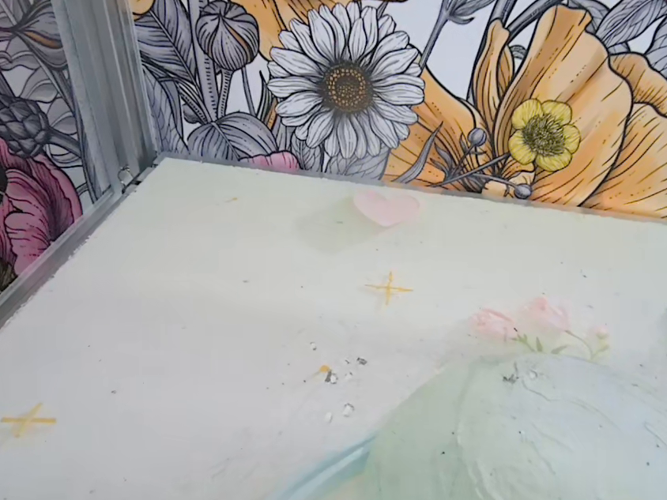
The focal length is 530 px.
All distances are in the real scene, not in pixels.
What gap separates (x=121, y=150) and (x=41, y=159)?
0.248ft

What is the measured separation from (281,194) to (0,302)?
0.20 meters

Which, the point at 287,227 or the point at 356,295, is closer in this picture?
the point at 356,295

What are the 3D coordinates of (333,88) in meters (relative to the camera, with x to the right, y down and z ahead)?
(0.003, -0.126, 0.455)

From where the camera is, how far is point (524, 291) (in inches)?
13.28

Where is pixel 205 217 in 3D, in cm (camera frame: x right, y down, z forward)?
(-8.9, -2.1, 39.9)

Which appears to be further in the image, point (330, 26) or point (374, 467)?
point (330, 26)

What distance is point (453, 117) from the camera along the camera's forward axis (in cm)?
44.4

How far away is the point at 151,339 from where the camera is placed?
30.4cm

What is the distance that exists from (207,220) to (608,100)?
0.32 meters

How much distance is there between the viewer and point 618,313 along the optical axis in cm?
31.9

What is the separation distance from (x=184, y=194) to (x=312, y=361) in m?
0.19

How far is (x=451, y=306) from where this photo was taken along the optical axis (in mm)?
324

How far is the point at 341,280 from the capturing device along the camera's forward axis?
344 millimetres

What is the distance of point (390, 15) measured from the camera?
0.41 metres

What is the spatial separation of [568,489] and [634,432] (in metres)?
0.05

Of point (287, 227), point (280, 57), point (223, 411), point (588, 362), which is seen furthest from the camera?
point (280, 57)

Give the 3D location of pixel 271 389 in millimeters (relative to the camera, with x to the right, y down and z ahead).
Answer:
(-30, 67, 275)

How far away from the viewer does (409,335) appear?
0.30m

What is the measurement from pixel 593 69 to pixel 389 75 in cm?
16.1

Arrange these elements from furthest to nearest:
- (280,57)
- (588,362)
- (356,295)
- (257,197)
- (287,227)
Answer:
(280,57), (257,197), (287,227), (356,295), (588,362)

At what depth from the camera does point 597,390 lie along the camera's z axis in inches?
10.69

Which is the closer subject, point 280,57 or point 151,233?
point 151,233
